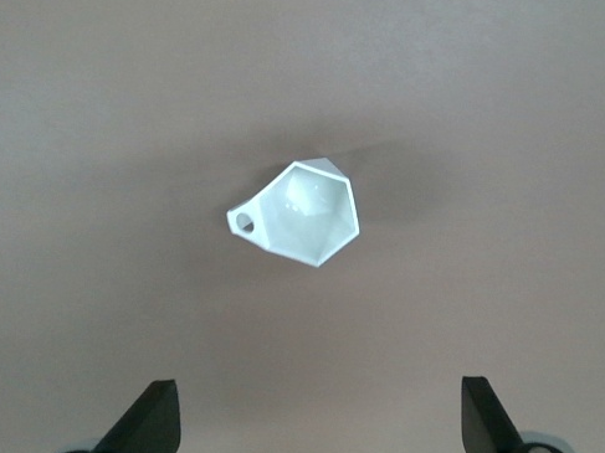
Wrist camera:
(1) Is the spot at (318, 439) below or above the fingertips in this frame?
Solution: below
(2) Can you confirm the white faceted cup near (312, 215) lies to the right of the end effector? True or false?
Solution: false
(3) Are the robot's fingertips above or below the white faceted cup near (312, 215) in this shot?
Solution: below
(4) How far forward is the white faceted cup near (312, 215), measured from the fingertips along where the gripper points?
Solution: ~29.4 cm
